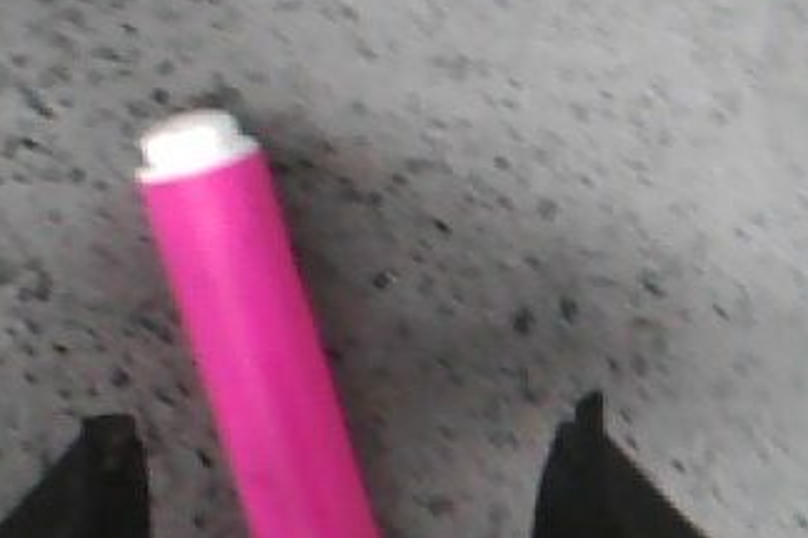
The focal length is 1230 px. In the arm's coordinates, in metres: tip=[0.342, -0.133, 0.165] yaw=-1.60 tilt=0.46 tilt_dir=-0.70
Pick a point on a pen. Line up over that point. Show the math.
Pen: pixel (276, 431)
Spot straight below the gripper: (251, 422)
Gap right in the image ~ 0.003 m
Gap up in the image ~ -0.002 m
Image right, in the arm's axes = (cos(yaw), sin(yaw)) = (cos(-1.60), sin(-1.60)) = (-0.029, -1.000)
Image up, in the arm's axes = (-sin(yaw), cos(yaw)) = (1.000, -0.029)
Move = gap right * image right + gap up * image up = 0.003 * (-0.029, -1.000) + (-0.002) * (1.000, -0.029) = (-0.002, -0.003) m
Goal = tip + move = (0.342, -0.133) + (-0.002, -0.003) = (0.340, -0.136) m
Distance to move = sqrt((-0.002)**2 + (-0.003)**2) = 0.004 m
Lined up before moving (within 0.02 m)? 0.004 < 0.02, so yes
